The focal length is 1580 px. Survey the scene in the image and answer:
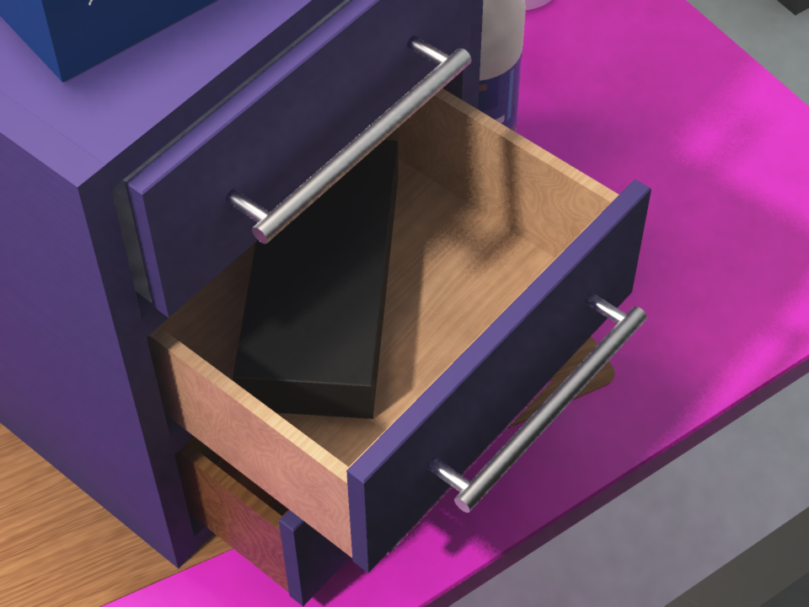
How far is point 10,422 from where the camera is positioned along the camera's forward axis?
3.625ft

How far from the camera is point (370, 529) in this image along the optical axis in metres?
0.858

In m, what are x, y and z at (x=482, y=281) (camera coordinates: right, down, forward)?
(0.050, -0.014, 1.014)

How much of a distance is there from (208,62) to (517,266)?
0.306 meters

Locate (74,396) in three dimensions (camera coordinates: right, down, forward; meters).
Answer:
(-0.201, 0.057, 0.960)

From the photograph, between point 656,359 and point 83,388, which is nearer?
point 83,388

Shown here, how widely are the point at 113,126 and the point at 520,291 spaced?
0.337 m

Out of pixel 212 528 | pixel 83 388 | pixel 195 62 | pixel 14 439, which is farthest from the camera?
pixel 14 439

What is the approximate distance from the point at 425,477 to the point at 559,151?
0.463m

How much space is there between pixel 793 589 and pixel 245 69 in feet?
1.249

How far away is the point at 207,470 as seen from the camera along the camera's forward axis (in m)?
0.982

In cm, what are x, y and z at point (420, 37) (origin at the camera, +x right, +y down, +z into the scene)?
(0.9, -15.2, 90.0)

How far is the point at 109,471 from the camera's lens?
1016 mm

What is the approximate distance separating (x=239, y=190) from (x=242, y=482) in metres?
0.261

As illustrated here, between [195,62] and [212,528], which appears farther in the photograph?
[212,528]

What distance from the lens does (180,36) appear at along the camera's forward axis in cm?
79.7

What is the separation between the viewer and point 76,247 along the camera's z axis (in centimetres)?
79.1

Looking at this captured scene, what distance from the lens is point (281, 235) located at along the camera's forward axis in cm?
99.0

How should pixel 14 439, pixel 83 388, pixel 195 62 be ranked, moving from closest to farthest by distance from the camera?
pixel 195 62 → pixel 83 388 → pixel 14 439

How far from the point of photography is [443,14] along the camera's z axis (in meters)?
0.908

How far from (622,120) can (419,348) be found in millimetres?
396

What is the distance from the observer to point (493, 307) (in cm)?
100.2
